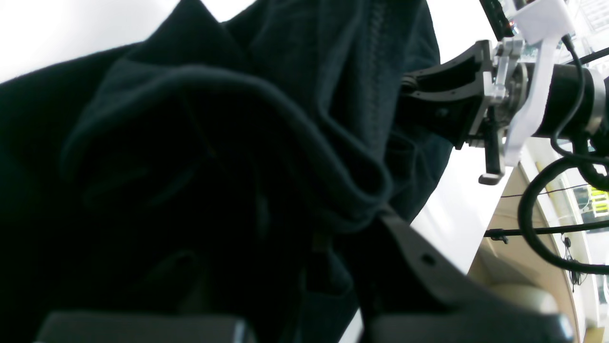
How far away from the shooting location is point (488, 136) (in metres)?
0.182

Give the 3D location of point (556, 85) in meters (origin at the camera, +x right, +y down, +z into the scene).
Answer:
(0.170, -0.062, 0.175)

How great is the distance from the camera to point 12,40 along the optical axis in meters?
0.106

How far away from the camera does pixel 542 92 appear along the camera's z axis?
153mm

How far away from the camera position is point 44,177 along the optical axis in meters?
0.101

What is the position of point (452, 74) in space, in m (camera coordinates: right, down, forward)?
(0.108, -0.076, 0.195)

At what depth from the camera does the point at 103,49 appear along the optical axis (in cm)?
12.4

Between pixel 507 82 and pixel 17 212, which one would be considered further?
pixel 507 82

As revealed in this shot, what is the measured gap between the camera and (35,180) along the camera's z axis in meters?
0.099

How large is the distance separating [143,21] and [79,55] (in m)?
0.037

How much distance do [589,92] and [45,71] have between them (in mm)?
310

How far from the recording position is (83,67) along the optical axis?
111 mm

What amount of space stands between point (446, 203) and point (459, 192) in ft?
0.102

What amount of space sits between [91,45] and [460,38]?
0.426 meters

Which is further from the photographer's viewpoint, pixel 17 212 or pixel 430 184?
pixel 430 184

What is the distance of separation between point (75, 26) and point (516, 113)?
249mm

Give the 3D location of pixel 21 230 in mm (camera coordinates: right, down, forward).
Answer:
(-111, 21, 97)

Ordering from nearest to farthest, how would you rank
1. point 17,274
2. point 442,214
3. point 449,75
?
point 17,274
point 449,75
point 442,214

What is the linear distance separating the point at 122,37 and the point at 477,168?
1.221 feet

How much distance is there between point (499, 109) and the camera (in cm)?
17.1

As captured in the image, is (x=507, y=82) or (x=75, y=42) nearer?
(x=75, y=42)

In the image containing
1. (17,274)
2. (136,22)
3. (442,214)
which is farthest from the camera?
(442,214)

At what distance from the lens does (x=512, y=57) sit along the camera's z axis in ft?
0.529
